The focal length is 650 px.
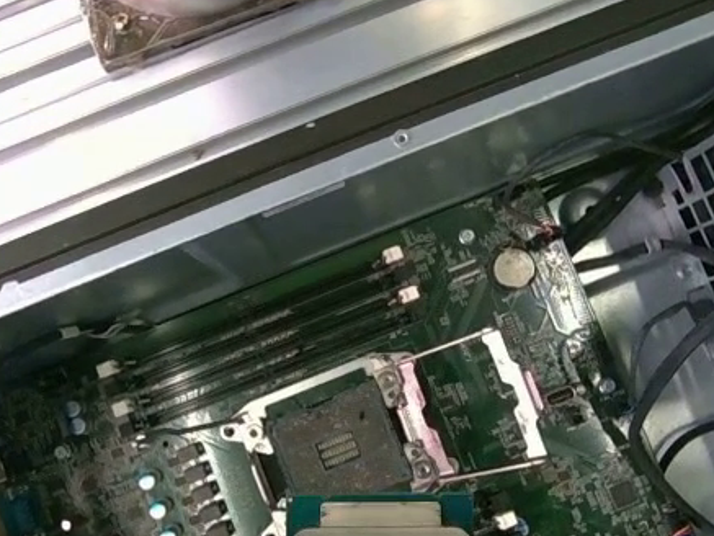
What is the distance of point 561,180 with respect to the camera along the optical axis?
1.141 ft

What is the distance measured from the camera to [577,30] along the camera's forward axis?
7.30 inches

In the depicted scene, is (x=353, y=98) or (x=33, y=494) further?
(x=353, y=98)

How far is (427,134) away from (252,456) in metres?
0.191

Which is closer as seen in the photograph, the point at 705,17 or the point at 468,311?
the point at 705,17

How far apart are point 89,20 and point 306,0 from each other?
0.392 feet

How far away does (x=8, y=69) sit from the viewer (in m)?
0.367

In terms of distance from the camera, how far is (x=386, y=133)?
182mm

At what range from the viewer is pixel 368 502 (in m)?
0.153

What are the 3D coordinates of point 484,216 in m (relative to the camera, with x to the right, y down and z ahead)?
(0.064, -0.025, 0.331)

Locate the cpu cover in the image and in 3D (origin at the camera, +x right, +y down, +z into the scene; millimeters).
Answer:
(477, 402), at (59, 66, 317)

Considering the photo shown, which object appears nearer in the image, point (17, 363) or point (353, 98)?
point (17, 363)

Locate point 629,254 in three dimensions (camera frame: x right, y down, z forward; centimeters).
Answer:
(14.3, -0.7, 34.3)

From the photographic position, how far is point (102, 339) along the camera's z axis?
308 mm

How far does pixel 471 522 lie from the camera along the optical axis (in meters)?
0.157

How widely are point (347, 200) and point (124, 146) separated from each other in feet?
0.571

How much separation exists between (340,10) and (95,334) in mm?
219

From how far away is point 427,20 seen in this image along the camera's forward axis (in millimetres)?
367
